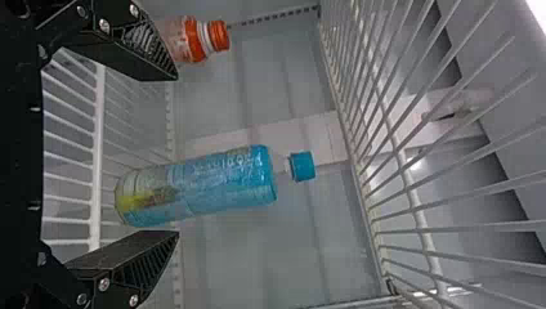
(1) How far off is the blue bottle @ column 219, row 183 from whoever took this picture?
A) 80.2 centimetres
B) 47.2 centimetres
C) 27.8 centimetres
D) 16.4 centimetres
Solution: C
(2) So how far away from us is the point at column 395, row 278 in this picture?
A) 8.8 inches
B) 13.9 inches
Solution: B
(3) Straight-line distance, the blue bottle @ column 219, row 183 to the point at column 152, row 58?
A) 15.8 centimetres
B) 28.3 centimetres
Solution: A
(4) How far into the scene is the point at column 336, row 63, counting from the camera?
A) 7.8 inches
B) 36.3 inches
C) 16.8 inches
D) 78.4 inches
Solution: C
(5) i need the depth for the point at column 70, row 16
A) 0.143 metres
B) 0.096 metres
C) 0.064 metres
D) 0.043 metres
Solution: B
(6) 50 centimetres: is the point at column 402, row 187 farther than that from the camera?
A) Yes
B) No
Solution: B
